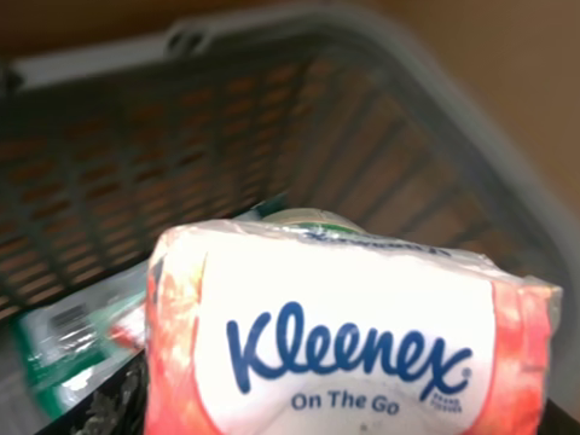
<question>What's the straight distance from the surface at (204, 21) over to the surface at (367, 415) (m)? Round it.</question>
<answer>Approximately 0.24 metres.</answer>
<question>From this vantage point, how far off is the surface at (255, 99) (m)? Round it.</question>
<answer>It's roughly 0.31 metres from the lens.</answer>
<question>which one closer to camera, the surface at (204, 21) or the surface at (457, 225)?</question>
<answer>The surface at (204, 21) is nearer the lens.</answer>
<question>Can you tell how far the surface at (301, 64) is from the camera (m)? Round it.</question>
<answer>The surface at (301, 64) sits about 0.30 metres away.</answer>
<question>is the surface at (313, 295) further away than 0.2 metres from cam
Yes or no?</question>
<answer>No.</answer>
